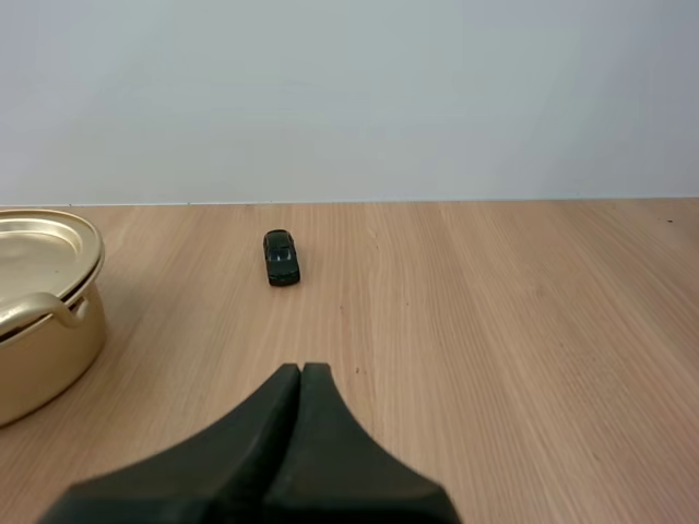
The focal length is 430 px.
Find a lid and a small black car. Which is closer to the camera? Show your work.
Lid: pixel (49, 248), depth: about 28.8 cm
Small black car: pixel (280, 251), depth: about 36.6 cm
Comparison: 28.8 < 36.6
Closer: lid
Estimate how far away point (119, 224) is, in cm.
45.0
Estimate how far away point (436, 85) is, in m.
0.41
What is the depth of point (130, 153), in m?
0.45
